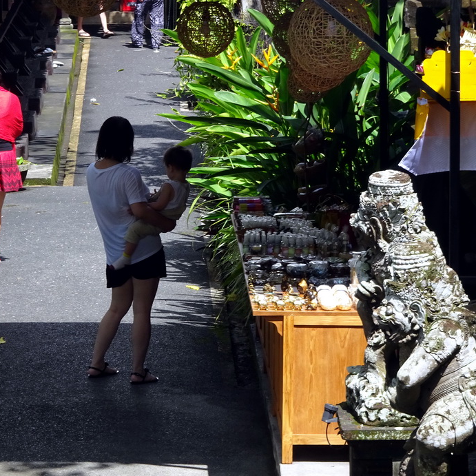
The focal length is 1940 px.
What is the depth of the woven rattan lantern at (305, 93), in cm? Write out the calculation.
Endpoints: (287, 75), (321, 98)
Real size ≈ 29.0 cm
Size in the image = √((321 - 287)² + (98 - 75)²) = 41 px
Depth = focal length × real size / size in the image = 1940 × 29.0 / 41 = 1372.2 cm
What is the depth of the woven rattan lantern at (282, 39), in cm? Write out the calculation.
Endpoints: (289, 11), (286, 60)
Real size ≈ 35.2 cm
Size in the image = √((289 - 286)² + (60 - 11)²) = 49 px
Depth = focal length × real size / size in the image = 1940 × 35.2 / 49 = 1393.6 cm
